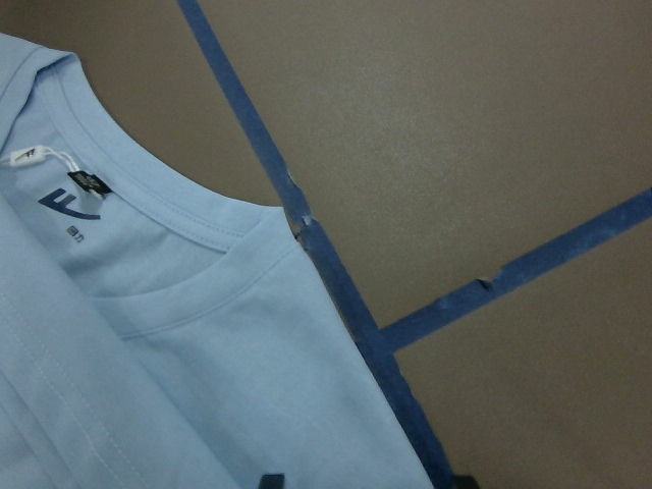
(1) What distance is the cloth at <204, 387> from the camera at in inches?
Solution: 7
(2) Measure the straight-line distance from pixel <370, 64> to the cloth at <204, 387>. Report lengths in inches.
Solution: 7
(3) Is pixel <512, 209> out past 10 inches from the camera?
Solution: no
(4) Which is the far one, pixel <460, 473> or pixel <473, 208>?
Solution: pixel <473, 208>
